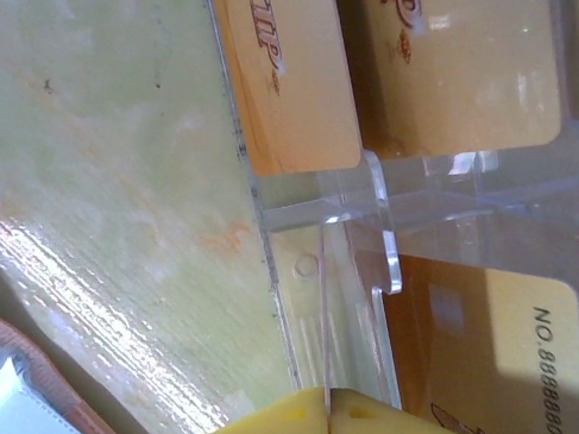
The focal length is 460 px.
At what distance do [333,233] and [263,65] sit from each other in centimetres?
5.0

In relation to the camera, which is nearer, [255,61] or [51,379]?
[255,61]

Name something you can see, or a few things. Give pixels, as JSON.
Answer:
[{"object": "clear tray", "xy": [471, 181]}]

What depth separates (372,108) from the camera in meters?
0.088

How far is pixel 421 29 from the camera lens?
7.3 cm

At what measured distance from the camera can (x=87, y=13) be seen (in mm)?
129

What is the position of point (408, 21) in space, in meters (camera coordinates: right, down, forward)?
(0.019, -0.032, 0.075)

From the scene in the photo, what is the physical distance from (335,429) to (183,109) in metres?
0.095

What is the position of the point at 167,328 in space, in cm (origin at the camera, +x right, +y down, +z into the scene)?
(-3.7, 3.4, 14.3)

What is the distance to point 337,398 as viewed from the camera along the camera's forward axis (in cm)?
8.3

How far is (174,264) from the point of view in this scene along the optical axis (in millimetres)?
140

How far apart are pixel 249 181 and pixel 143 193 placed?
0.031 metres

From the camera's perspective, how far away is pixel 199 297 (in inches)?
5.55

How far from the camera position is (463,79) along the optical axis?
0.068 m

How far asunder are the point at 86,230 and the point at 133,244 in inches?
0.56

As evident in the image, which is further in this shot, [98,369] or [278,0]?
[98,369]

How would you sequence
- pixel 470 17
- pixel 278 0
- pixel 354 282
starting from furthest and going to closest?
pixel 354 282, pixel 278 0, pixel 470 17

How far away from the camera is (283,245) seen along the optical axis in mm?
136
